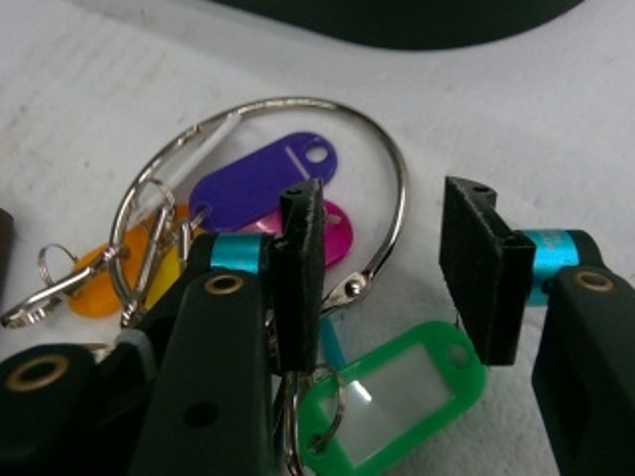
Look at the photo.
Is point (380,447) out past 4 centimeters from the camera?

yes

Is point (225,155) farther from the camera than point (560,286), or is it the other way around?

point (225,155)

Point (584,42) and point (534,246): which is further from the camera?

point (584,42)

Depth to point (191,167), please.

14.8 centimeters

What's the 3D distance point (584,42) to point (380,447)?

13.8 centimeters

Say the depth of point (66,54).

19.1 centimeters

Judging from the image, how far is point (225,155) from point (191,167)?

1.2 centimeters

